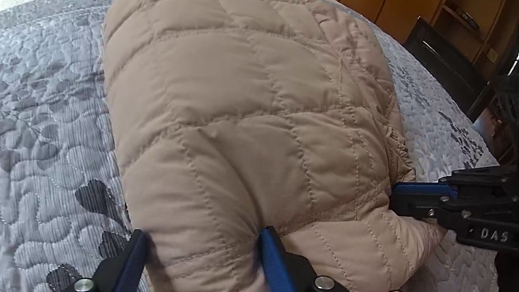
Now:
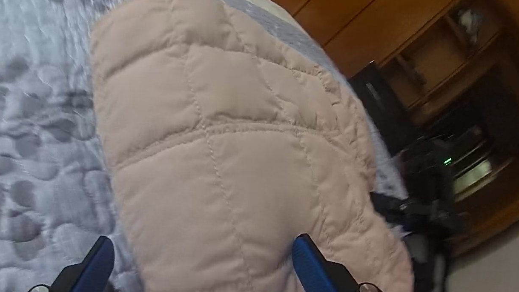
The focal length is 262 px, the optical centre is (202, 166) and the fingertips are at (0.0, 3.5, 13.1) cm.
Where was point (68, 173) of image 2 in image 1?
[85, 117]
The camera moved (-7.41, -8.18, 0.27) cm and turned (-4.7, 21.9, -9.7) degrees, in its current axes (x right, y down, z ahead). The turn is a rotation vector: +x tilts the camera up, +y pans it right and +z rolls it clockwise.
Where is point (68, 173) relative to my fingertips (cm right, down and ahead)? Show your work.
In image 1: (85, 117)
Lens distortion: too large to triangulate
Depth ~ 14.4 cm
Right of the camera ~ -8.1 cm
Down from the camera ~ 0.4 cm
From the fingertips = (right, down, depth) - fingertips = (-8.1, 0.4, 14.4) - (0.0, 3.5, 13.1) = (-8.1, -3.1, 1.3) cm
Between the fingers? no
